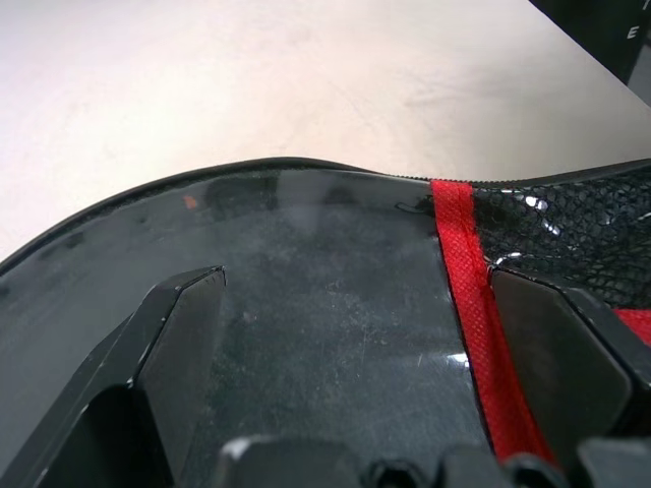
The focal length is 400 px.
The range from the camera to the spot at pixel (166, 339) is 0.07 meters.
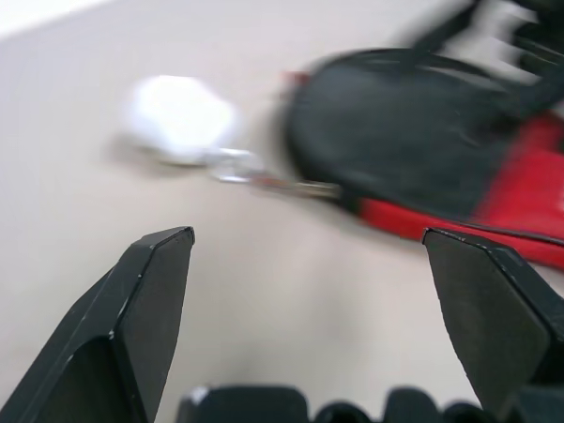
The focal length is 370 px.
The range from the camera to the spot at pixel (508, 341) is 0.07 meters.
